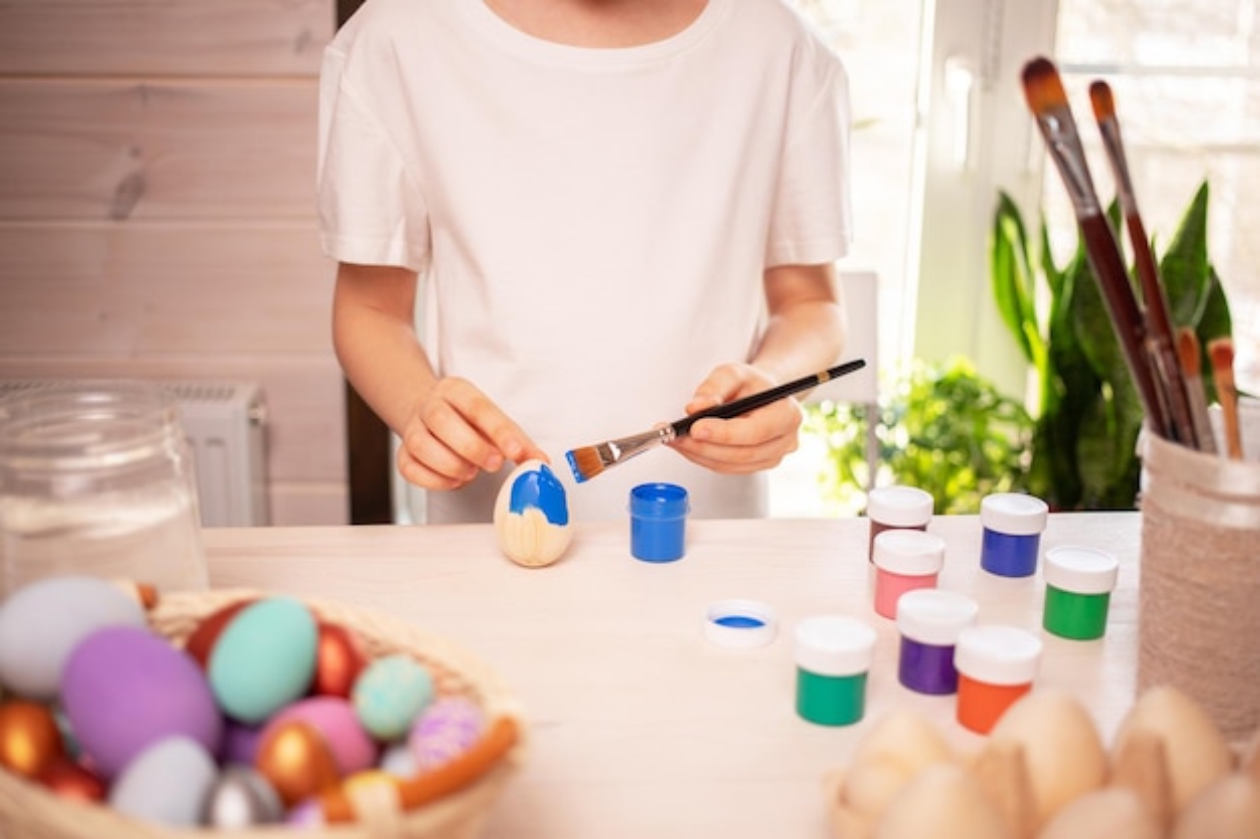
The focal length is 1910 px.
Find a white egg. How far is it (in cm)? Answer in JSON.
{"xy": [532, 516], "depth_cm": 90.4}
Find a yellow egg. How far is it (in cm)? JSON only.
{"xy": [1045, 753], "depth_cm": 65.3}
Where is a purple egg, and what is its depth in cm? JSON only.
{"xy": [135, 697], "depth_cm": 62.4}
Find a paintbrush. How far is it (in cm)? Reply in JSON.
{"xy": [1095, 232], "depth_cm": 71.7}
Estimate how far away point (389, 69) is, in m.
1.113
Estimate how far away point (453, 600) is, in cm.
88.2
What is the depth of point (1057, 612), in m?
0.857
